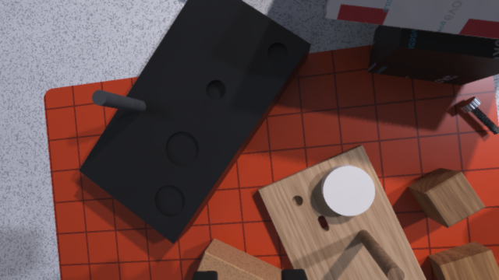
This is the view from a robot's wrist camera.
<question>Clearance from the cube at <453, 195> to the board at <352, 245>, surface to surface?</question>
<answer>approx. 18 mm</answer>
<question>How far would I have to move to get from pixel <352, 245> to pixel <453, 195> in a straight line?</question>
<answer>approx. 74 mm</answer>
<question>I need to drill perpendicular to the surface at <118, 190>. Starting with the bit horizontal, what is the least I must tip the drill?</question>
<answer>approx. 90°</answer>
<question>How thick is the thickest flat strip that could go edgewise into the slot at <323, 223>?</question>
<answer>approx. 6 mm</answer>
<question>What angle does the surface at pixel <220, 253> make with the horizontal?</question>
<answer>approx. 90°</answer>
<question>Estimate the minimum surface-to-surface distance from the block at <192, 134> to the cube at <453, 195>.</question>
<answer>approx. 116 mm</answer>
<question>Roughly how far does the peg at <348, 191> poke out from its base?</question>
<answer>approx. 12 mm</answer>
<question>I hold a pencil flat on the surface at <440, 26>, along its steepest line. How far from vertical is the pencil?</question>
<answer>approx. 36°</answer>
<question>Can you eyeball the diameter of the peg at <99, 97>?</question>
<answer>approx. 9 mm</answer>
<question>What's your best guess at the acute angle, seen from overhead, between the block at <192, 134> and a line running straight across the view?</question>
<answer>approx. 55°</answer>
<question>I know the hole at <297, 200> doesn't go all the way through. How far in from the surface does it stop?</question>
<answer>approx. 6 mm</answer>
